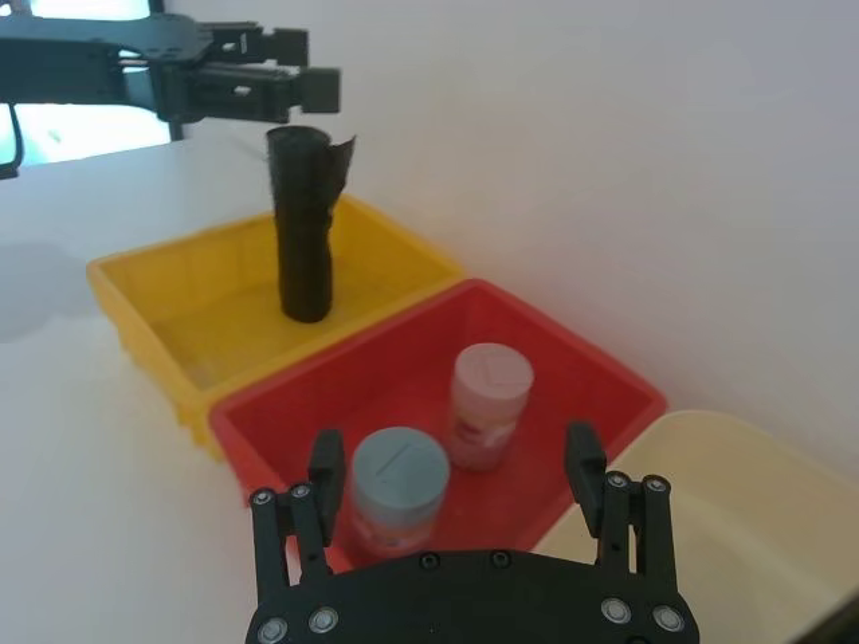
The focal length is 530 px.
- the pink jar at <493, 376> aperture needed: 0.043 meters
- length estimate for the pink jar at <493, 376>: 0.089 meters
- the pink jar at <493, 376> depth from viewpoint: 0.332 meters
